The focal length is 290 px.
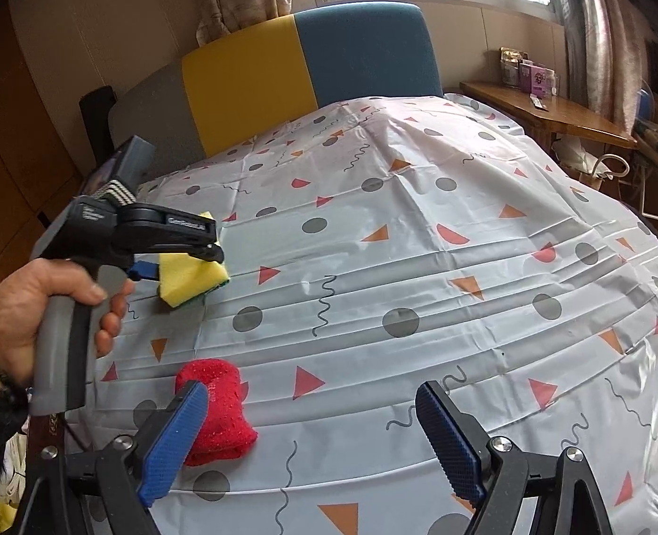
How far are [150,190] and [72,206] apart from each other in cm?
62.0

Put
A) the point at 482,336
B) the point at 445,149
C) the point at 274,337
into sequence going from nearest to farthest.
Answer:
1. the point at 482,336
2. the point at 274,337
3. the point at 445,149

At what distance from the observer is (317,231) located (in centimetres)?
33.9

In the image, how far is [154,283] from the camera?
338 millimetres

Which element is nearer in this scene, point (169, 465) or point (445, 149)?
point (169, 465)

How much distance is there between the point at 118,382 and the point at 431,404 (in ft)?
0.992

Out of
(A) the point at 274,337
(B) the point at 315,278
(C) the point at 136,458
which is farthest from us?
(B) the point at 315,278

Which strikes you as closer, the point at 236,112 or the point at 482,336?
the point at 482,336

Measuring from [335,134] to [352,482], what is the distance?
528mm

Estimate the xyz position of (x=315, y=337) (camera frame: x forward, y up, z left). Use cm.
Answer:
(23.5, -5.8, 1.1)

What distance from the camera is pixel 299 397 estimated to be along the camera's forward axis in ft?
0.653

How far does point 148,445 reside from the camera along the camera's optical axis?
0.197 ft

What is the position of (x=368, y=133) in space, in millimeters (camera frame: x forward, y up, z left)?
(456, 230, -70)

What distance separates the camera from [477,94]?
0.772 m

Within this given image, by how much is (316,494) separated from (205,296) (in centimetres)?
23.1

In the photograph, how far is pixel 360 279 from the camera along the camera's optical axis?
0.892 feet

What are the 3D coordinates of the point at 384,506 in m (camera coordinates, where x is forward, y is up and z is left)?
(0.131, -0.144, -0.037)

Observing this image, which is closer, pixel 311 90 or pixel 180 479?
pixel 180 479

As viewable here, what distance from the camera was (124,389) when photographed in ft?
0.727

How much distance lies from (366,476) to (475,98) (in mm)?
1092

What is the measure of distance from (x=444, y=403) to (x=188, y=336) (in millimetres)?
252

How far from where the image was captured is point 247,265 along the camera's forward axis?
0.320m

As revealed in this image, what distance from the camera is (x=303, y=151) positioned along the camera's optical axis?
525mm
